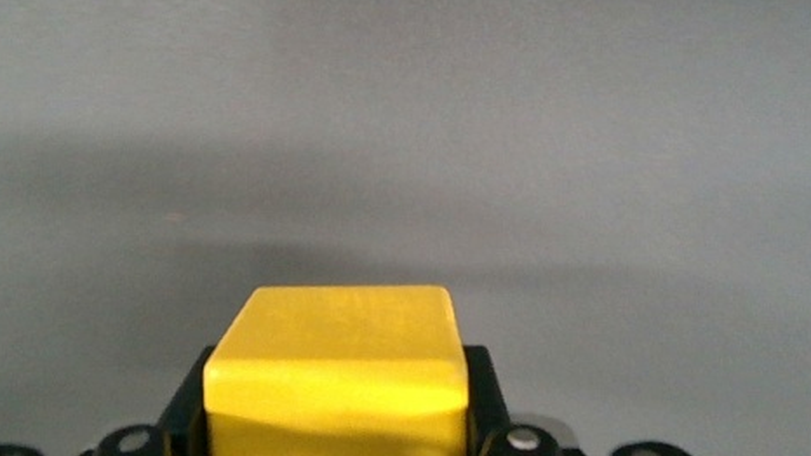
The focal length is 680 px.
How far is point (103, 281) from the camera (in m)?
0.296
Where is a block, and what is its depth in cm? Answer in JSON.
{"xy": [333, 383], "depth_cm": 12.2}
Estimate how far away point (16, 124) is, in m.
0.286
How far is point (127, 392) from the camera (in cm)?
30.4
